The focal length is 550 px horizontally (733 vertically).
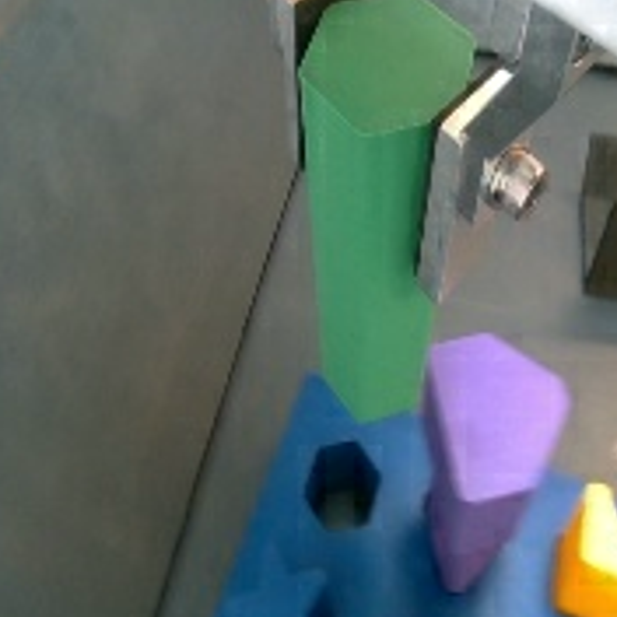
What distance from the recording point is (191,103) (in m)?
0.429

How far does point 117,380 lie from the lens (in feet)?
1.125

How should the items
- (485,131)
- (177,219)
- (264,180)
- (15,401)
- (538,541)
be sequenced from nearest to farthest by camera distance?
(485,131) → (538,541) → (15,401) → (177,219) → (264,180)

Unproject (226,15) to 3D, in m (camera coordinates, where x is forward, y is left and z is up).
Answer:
(0.472, 0.069, 0.187)

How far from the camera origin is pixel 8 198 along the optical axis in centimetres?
32.3

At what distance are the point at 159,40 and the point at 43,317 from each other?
0.188m

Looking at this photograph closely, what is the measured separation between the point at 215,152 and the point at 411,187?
0.328 meters

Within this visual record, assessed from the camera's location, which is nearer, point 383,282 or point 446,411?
point 383,282

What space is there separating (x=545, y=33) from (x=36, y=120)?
12.88 inches

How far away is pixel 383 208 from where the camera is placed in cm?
13.2

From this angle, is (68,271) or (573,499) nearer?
(573,499)

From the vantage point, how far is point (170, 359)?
1.215ft

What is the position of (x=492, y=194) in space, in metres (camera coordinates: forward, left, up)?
(0.115, -0.040, 0.018)

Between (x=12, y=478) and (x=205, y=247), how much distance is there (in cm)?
17.3

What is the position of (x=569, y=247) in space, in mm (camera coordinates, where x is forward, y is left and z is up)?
(436, -214, 38)

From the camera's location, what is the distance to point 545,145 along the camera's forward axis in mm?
495

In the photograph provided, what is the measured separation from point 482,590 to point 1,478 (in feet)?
0.817

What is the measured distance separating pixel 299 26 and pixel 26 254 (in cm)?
24.5

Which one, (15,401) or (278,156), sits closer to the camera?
(15,401)

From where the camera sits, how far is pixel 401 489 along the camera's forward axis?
30.3 centimetres

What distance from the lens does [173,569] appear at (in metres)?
0.345

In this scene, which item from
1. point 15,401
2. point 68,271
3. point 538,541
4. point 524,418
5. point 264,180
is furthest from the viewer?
point 264,180

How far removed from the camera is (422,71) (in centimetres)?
12.9
